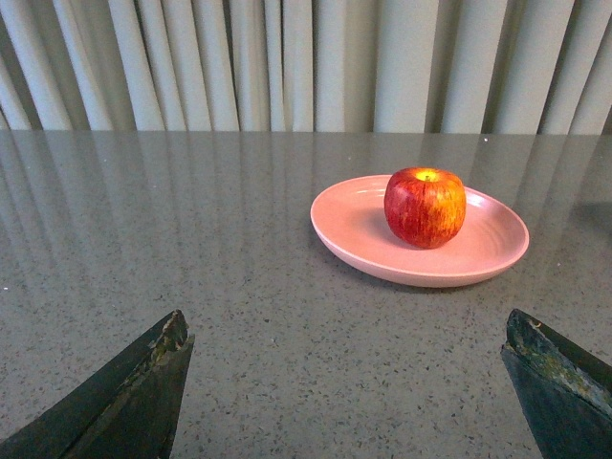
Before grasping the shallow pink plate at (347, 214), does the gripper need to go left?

No

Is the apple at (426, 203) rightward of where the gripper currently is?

Yes

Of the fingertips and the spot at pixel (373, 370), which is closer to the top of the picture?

The fingertips are nearer the top of the picture than the spot at pixel (373, 370).

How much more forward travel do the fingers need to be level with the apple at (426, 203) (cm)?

Approximately 20.5 cm.

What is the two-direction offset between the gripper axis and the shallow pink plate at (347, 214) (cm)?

Go 3.5 cm right and 11.0 cm down.

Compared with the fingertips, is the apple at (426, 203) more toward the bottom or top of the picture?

The apple at (426, 203) is closer to the top edge than the fingertips.

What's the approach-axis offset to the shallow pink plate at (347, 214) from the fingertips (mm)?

276 mm from the fingertips.

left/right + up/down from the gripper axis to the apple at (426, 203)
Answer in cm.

It's 8.9 cm right and 6.4 cm down.

